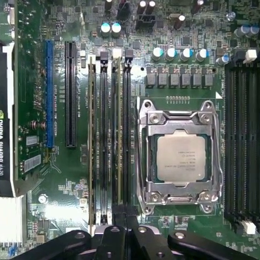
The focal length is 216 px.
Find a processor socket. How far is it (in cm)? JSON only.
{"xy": [179, 157], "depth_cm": 18.8}
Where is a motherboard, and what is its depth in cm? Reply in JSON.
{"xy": [63, 179], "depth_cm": 19.0}
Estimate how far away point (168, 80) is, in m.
0.193
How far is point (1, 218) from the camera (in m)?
0.178
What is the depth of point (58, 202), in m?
0.190
